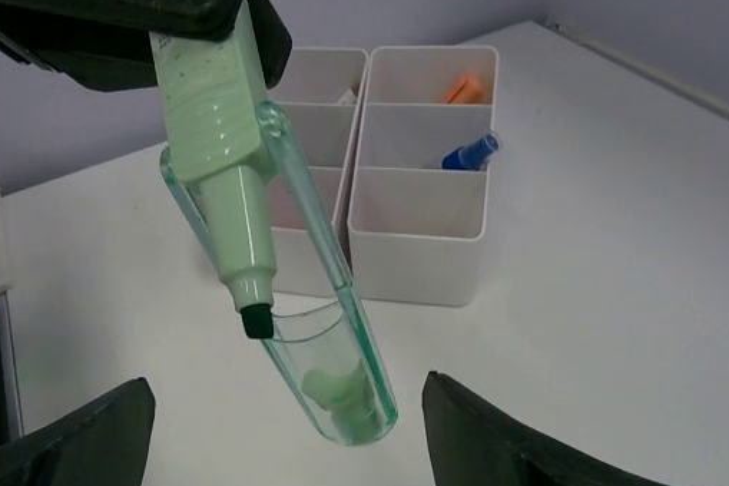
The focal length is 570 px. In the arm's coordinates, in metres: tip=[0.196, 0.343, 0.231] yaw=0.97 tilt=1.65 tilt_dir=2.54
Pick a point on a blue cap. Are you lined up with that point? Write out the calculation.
Blue cap: at (467, 158)
Spot straight below the gripper: (286, 389)
Offset right in the image ≈ 0.107 m
Offset up in the image ≈ 0.261 m
Image right, in the arm's axes = (cos(yaw), sin(yaw)) = (cos(0.97), sin(0.97)) = (0.565, 0.825)
Image up, in the arm's axes = (-sin(yaw), cos(yaw)) = (-0.825, 0.565)
Move = offset right × image right + offset up × image up = 0.107 × (0.565, 0.825) + 0.261 × (-0.825, 0.565) = (-0.155, 0.236) m
Target = tip + move = (0.196, 0.343) + (-0.155, 0.236) = (0.041, 0.579) m
Length of the move = √((-0.155)² + 0.236²) = 0.282 m
Lined up (within 0.02 m)? 0.282 ≥ 0.02, so no
